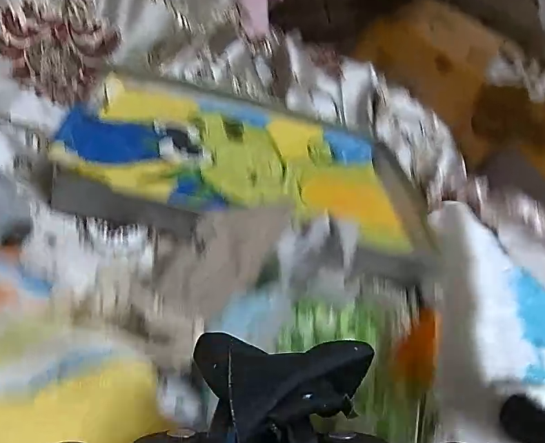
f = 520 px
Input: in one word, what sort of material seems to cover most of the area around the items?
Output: fabric
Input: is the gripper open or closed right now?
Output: it looks open
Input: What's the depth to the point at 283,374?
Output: 5.1in
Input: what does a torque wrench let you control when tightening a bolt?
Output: how much torque is applied
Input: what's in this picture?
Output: a blurry view of a black gripper in front of a jumble of cloth-like items, with a bright blue, yellow and green picture in a grey frame behind them.
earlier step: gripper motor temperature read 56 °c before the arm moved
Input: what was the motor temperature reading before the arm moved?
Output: 56 °c
